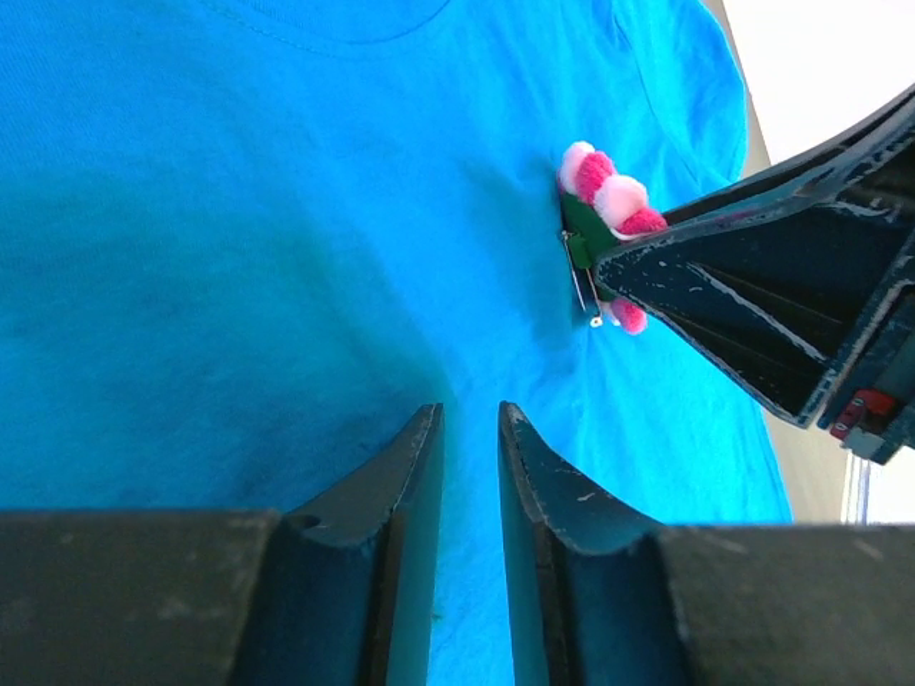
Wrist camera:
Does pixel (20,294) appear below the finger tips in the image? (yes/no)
No.
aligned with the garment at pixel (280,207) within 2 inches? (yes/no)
No.
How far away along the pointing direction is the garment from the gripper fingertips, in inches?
1.0 inches.
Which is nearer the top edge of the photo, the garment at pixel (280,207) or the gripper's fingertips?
The garment at pixel (280,207).
